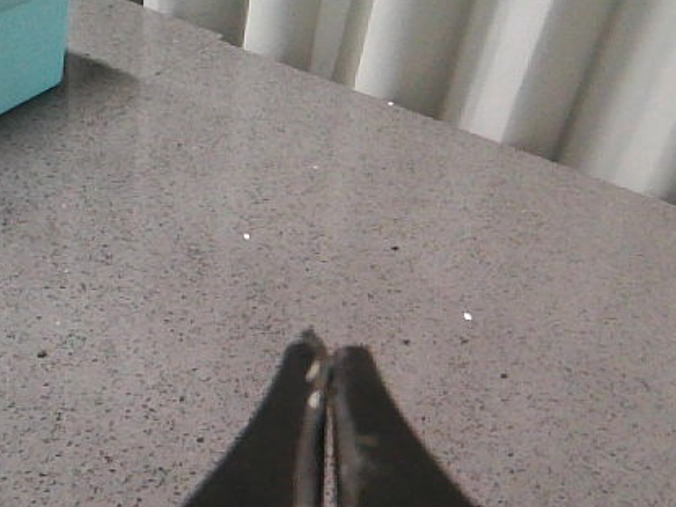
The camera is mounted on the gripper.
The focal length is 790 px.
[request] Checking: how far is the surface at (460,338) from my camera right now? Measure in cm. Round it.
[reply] The surface at (460,338) lies at roughly 50 cm from the camera.
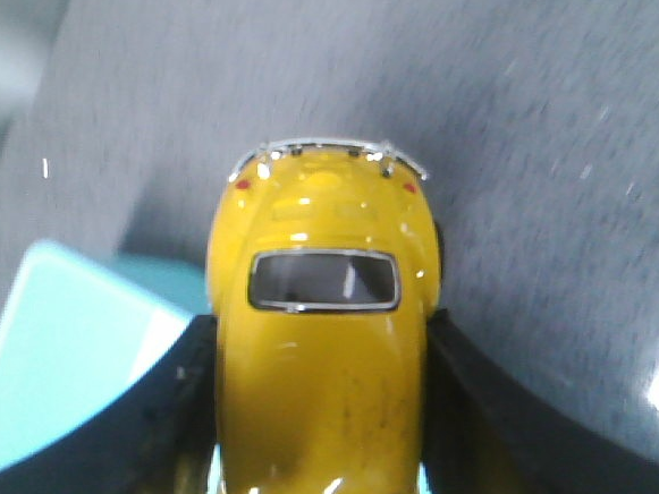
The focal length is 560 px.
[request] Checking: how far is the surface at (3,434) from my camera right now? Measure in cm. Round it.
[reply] The surface at (3,434) lies at roughly 26 cm from the camera.
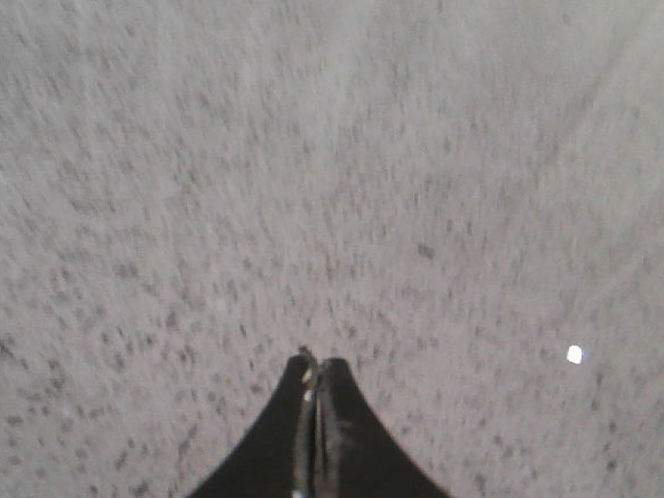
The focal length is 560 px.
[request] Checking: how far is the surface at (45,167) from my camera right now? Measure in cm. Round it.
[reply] The surface at (45,167) lies at roughly 18 cm from the camera.
